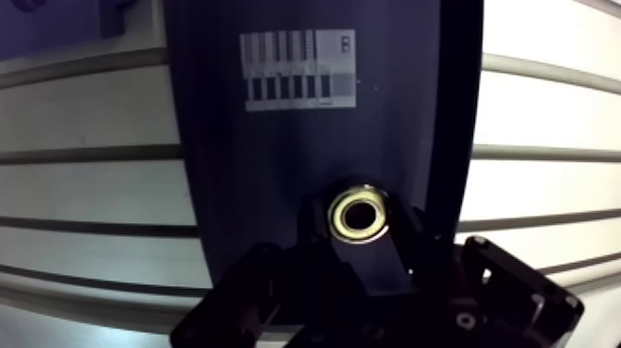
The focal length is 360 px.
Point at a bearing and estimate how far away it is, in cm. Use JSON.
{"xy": [360, 213], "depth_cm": 18.1}
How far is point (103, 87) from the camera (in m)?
0.159
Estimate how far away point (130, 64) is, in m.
0.157
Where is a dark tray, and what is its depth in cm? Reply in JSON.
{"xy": [276, 157], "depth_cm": 17.0}
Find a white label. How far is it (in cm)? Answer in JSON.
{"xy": [297, 68], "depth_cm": 15.1}
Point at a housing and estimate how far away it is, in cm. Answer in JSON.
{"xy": [64, 18], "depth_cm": 11.8}
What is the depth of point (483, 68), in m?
0.160
